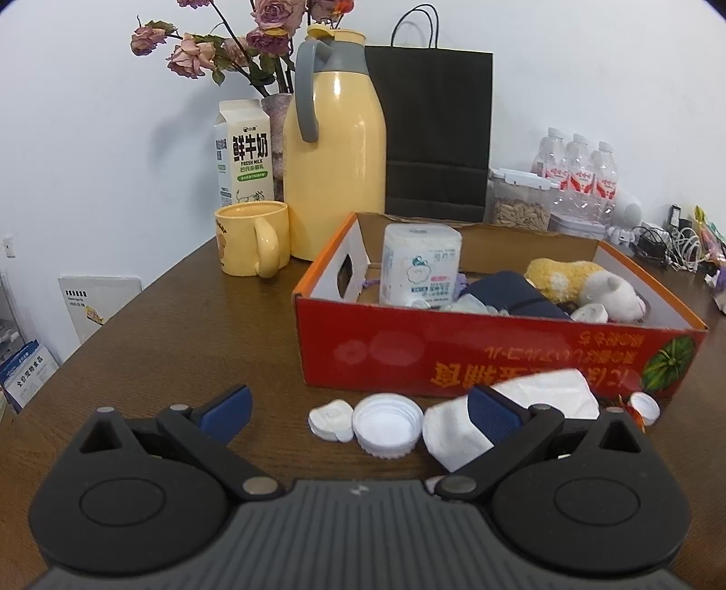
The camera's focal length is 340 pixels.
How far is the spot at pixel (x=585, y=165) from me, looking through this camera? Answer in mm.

I'd say 535 mm.

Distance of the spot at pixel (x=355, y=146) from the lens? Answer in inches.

About 15 in.

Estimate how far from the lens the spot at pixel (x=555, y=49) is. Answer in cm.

The depth is 45 cm.

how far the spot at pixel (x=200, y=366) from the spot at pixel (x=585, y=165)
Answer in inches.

That's roughly 29 in.

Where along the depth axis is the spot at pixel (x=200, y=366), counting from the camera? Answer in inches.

The spot at pixel (x=200, y=366) sits about 10 in away.

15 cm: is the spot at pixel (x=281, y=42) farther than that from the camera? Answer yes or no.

yes

